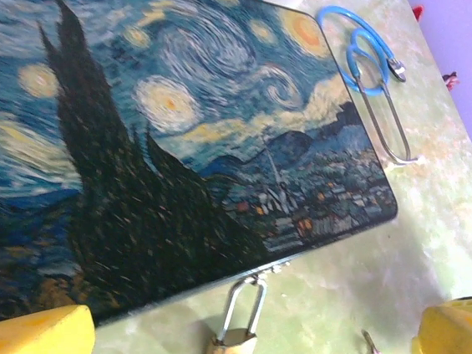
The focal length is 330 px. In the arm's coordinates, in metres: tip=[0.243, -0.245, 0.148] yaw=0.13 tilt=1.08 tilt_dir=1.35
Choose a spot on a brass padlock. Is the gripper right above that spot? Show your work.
Brass padlock: at (230, 350)
Spot straight below the gripper: (134, 330)
Gap right in the image: about 0.052 m
Gap up in the image: about -0.009 m
Image right, in the arm's axes = (cos(yaw), sin(yaw)) = (cos(0.13), sin(0.13)) = (0.992, 0.130)
Image up, in the arm's axes = (-sin(yaw), cos(yaw)) = (-0.130, 0.992)
Move = gap right * image right + gap up * image up = 0.052 * (0.992, 0.130) + (-0.009) * (-0.130, 0.992) = (0.053, -0.002) m
Target = tip + move = (0.243, -0.245) + (0.053, -0.002) = (0.296, -0.247) m
Distance to move = sqrt(0.053^2 + (-0.002)^2) = 0.053 m
Lined up (within 0.02 m)? 0.053 >= 0.02, so no
